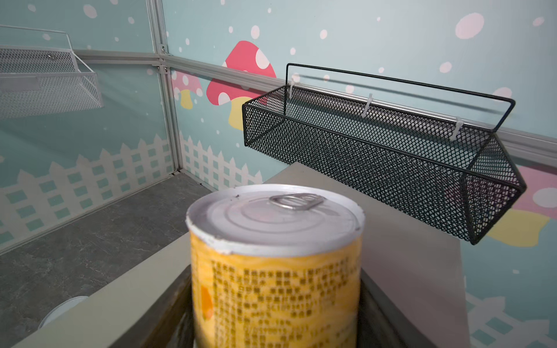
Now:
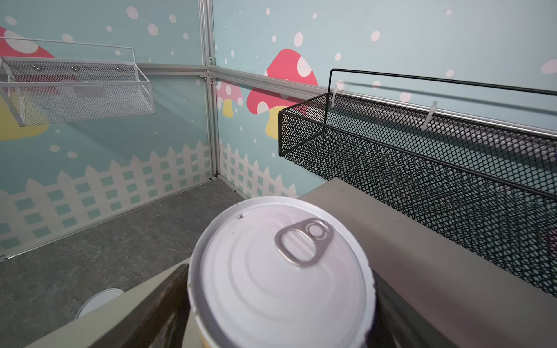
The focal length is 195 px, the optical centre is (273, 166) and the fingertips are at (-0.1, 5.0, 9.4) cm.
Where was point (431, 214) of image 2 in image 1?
[379, 188]
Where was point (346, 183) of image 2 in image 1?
[307, 166]
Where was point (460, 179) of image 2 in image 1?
[398, 159]
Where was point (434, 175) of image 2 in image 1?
[377, 156]
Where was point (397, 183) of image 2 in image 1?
[351, 164]
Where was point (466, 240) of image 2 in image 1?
[410, 208]
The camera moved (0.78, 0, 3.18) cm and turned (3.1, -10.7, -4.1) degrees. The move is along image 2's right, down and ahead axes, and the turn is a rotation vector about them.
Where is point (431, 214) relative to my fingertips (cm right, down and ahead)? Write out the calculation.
Match in image 1: (379, 188)
Lens distortion: small
With the camera's turn undone = (379, 188) rotated by (-3.1, 10.7, 4.1) degrees = (431, 213)
Parallax in y = 213 - 214 = -1 px, too small to triangulate
Depth ≈ 20.5 cm
Right of the camera ≈ 16.6 cm
Down from the camera ≈ 4.7 cm
Offset = (right, down, depth) - fingertips = (16.6, 4.7, 20.5) - (-0.1, 5.0, 9.4) = (16.7, -0.3, 11.1) cm
Between the fingers? no
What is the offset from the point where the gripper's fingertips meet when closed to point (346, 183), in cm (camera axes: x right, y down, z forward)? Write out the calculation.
Match in image 1: (307, 166)
Lens distortion: small
With the camera's turn undone = (307, 166) rotated by (-3.1, 10.7, 4.1) degrees = (346, 181)
Parallax in y = 181 - 183 = -2 px, too small to triangulate
Depth ≈ 25.2 cm
Right of the camera = (x - centre x) · depth / focal length = (346 - 273) · 25.2 / 195 = 9.4 cm
Down from the camera = (y - centre y) · depth / focal length = (183 - 166) · 25.2 / 195 = 2.2 cm
Offset = (right, down, depth) - fingertips = (9.4, 2.2, 25.2) - (-0.1, 5.0, 9.4) = (9.5, -2.8, 15.8) cm
Between the fingers? no
